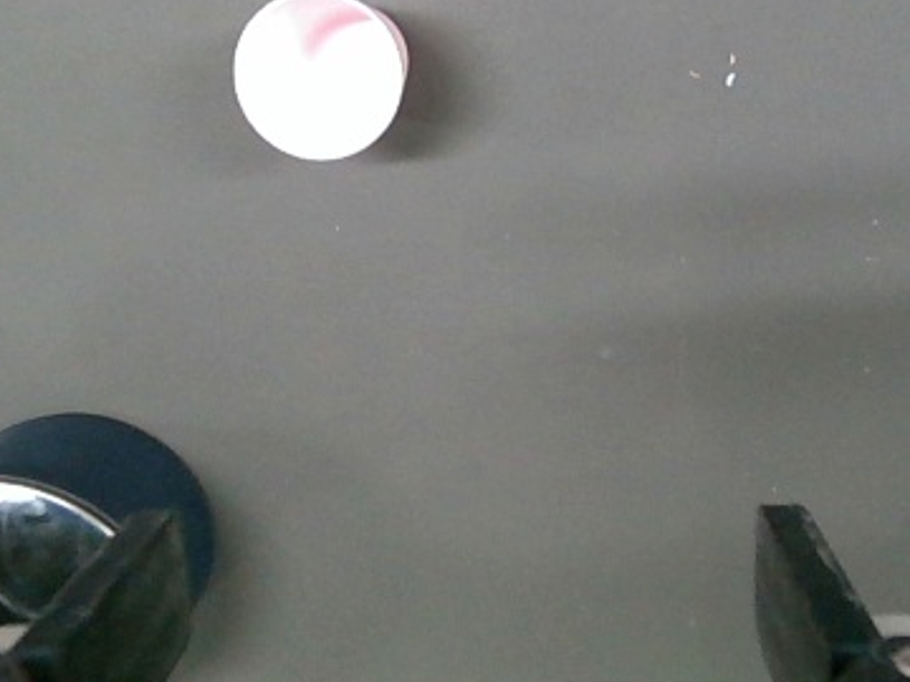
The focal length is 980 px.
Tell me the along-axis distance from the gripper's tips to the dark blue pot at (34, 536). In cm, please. 33.0 centimeters
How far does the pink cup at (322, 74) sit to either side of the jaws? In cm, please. left by 10.0 centimeters
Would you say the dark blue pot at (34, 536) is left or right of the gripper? left
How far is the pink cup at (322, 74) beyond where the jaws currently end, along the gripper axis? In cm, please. 34.9 centimeters
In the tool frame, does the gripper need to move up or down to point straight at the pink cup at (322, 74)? up
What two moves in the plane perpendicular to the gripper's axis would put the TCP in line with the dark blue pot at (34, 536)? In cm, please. left by 25.2 centimeters, down by 14.1 centimeters
